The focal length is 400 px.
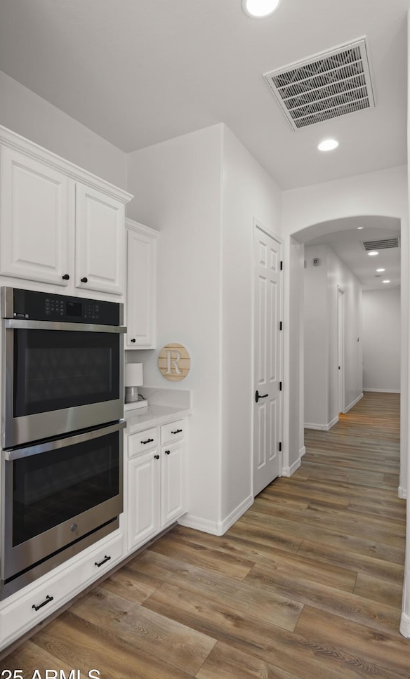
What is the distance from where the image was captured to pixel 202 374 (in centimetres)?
287

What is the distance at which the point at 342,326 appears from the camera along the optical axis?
25.0 ft

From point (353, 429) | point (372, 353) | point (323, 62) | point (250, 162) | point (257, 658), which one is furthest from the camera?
point (372, 353)

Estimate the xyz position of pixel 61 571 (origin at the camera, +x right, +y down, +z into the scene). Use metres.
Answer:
(-0.68, 1.10, 1.89)

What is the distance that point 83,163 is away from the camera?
9.47 ft

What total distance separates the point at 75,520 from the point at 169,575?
0.74 meters

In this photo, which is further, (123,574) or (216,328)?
(216,328)

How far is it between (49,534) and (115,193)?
1.79 meters

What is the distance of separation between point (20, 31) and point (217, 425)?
252cm

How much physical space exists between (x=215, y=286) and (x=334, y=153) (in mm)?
1615

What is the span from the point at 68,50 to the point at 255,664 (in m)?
3.13

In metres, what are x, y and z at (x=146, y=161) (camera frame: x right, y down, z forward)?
(-0.47, -1.43, 3.22)

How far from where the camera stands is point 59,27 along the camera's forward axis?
198 cm

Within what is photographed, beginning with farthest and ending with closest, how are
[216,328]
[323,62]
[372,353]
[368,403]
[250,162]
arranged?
1. [372,353]
2. [368,403]
3. [250,162]
4. [216,328]
5. [323,62]

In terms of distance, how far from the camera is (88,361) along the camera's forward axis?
6.71 ft

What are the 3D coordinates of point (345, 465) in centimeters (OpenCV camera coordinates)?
(157, 141, 451)

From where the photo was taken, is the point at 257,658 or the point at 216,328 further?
the point at 216,328

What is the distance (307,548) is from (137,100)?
3146mm

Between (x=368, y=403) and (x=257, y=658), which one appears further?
(x=368, y=403)

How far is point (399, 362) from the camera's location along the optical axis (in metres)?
10.8

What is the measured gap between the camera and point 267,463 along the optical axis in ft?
12.2

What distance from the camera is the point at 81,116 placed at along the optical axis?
2761 millimetres

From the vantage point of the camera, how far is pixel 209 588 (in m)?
2.21
